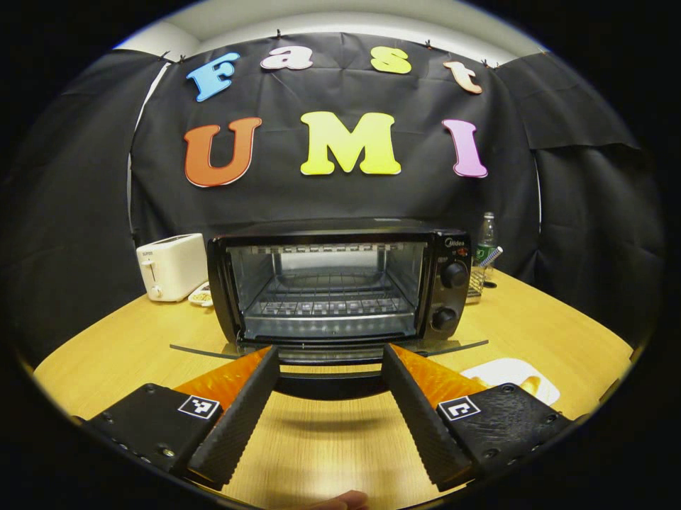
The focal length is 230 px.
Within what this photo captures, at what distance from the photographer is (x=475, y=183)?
0.77 m

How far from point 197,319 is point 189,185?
0.63 m

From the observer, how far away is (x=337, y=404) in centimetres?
21.0

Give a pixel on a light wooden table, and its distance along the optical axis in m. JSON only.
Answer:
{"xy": [523, 326], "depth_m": 0.315}

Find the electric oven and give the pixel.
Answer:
(339,286)

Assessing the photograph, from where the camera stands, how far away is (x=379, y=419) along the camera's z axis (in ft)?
0.60

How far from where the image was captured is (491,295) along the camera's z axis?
0.48 meters

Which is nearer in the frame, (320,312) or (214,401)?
(214,401)

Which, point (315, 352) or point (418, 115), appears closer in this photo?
point (315, 352)

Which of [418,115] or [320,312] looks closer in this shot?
[320,312]

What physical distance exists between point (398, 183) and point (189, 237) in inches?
28.39

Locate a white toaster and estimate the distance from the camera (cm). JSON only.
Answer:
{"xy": [172, 267], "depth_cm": 46.6}

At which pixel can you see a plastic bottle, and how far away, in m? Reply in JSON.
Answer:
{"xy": [486, 241], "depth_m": 0.570}

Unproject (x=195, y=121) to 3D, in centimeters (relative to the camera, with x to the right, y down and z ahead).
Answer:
(-62.0, -66.4, 65.9)

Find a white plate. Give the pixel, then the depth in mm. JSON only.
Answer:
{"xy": [510, 371], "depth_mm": 208}

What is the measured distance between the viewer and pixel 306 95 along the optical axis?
70.2 cm

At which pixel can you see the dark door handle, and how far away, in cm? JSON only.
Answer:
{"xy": [328, 386], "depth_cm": 13.6}

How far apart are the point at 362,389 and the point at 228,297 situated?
23.5 centimetres

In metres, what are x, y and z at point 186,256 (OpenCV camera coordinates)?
(-0.438, 0.003, 0.537)

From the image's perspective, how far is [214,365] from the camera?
0.866 feet

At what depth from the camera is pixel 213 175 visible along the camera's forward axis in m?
0.72

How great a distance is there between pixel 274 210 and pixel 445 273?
652mm

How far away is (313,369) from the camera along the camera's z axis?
10.67 inches
